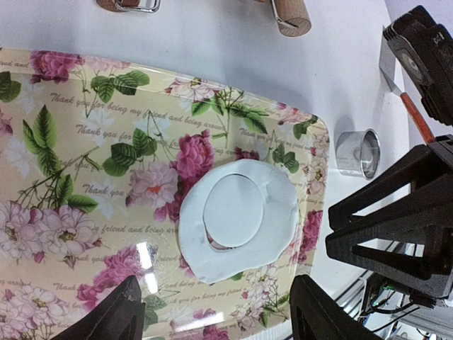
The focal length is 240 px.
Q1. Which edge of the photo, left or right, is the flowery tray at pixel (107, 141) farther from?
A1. right

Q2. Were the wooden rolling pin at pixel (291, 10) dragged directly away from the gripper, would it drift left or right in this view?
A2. right

